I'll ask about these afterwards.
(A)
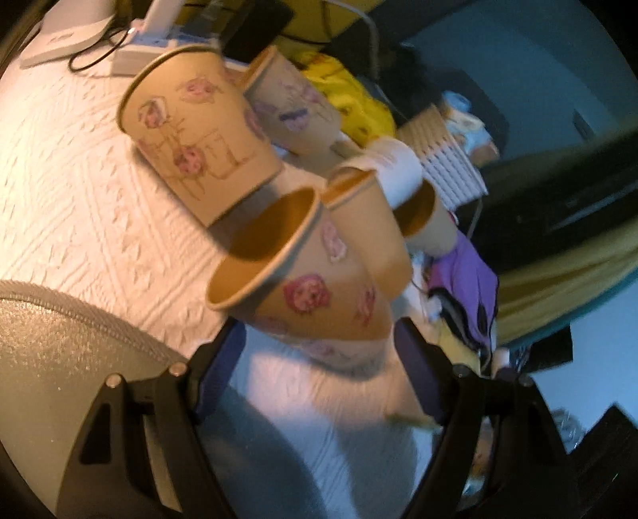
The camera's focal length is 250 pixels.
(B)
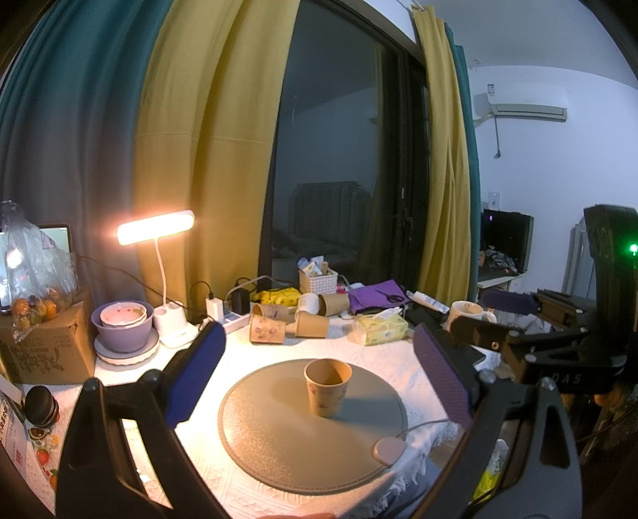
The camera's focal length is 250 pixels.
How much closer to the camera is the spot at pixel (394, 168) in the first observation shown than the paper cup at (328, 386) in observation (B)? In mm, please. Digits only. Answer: 122
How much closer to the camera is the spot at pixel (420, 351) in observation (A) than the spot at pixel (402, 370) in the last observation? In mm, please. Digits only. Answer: 379
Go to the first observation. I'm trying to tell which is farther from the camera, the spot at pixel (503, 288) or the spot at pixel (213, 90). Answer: spot at pixel (503, 288)
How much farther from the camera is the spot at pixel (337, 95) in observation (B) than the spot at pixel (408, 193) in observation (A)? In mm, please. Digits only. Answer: 709
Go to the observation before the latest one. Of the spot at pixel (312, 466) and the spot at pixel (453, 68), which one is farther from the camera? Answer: spot at pixel (453, 68)
